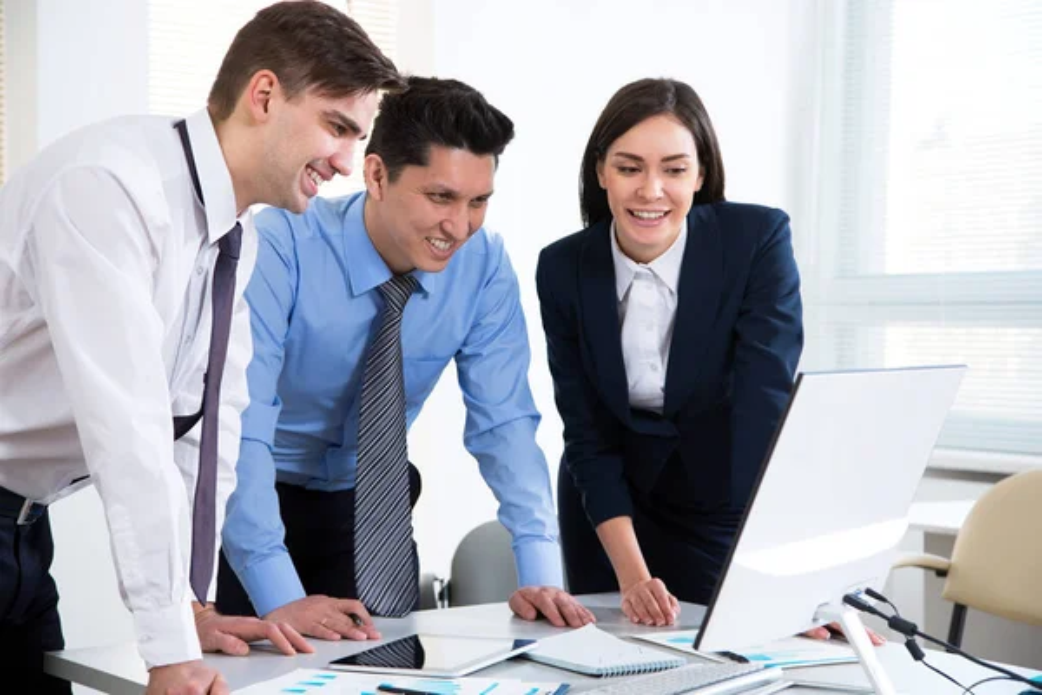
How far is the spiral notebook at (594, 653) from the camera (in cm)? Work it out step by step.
Edges: (523, 655), (686, 661)
Actual span ≈ 22.0 cm
Apparent span = √((686 − 523)² + (661 − 655)²) = 163 px
Focal length ≈ 1230 px
Depth = focal length × actual span / apparent span = 1230 × 22.0 / 163 = 166.0 cm
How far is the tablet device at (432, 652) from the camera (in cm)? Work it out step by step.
Edges: (328, 666), (536, 642)
Actual span ≈ 28.1 cm
Apparent span = √((536 − 328)² + (666 − 642)²) = 209 px
Depth = focal length × actual span / apparent span = 1230 × 28.1 / 209 = 165.4 cm
